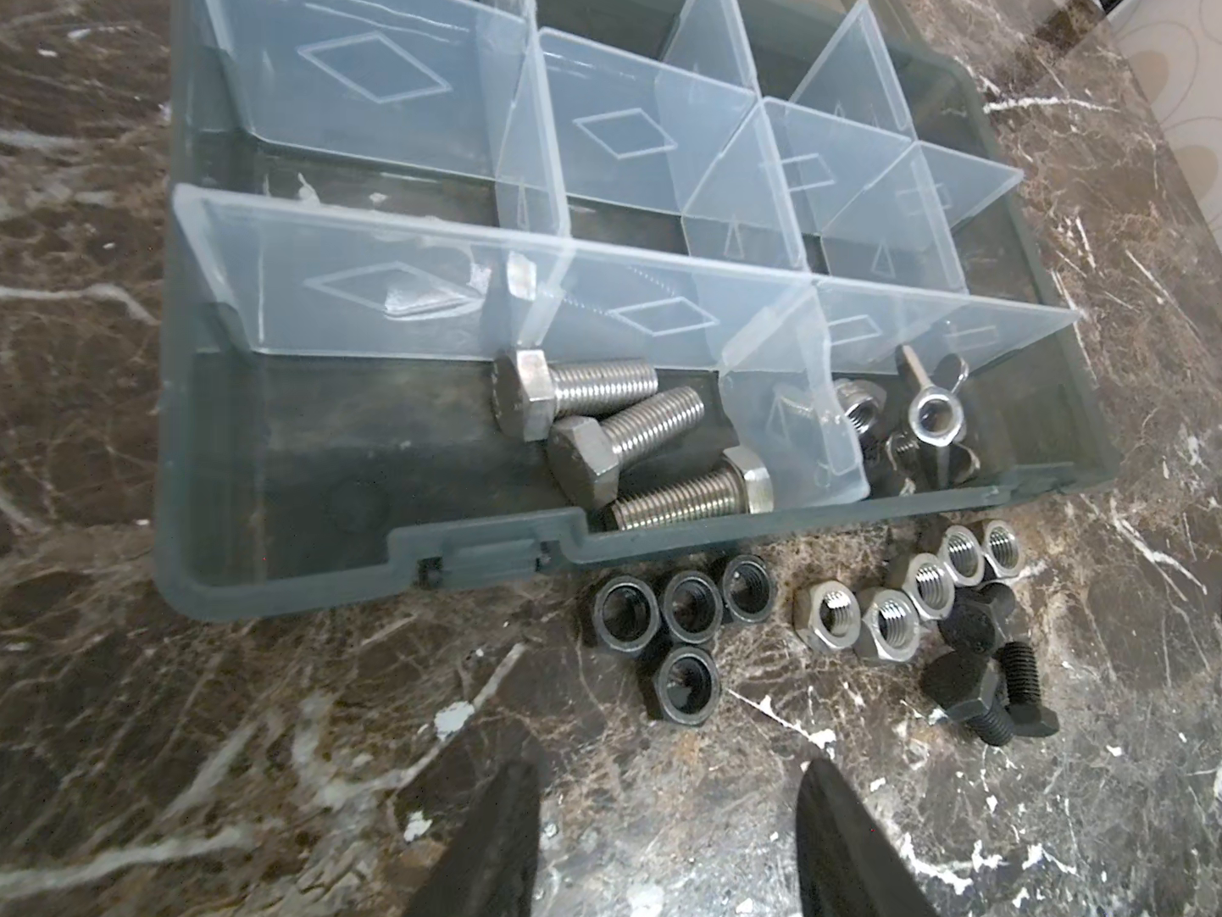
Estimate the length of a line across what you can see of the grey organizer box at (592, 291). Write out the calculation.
Real span ≈ 22.4 cm
Edge pixels: (166, 291), (968, 291)
Span in the image = 968 − 166 = 802 px
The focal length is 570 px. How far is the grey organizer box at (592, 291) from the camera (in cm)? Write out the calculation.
Depth = focal length × real span ÷ span in the image = 570 × 22.4 ÷ 802 = 15.9 cm
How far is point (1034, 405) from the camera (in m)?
0.253
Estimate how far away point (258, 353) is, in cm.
14.6
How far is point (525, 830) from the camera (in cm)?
8.7
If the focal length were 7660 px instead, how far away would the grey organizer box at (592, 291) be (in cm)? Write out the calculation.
Depth = focal length × real span ÷ span in the image = 7660 × 22.4 ÷ 802 = 213.9 cm
